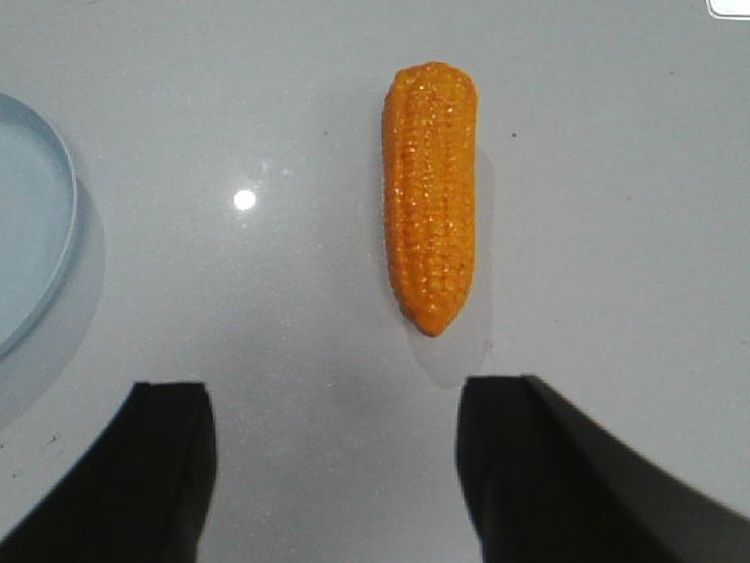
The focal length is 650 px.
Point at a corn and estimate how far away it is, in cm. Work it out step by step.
Pixel: (432, 100)
Endpoints: (430, 63), (430, 336)
Apparent span = 336 - 63 = 273 px
Actual span ≈ 13.2 cm
Distance = focal length · actual span / apparent span = 650 · 13.2 / 273 = 31.4 cm
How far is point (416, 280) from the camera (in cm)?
27.6
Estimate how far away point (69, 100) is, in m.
0.379
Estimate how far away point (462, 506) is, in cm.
26.6
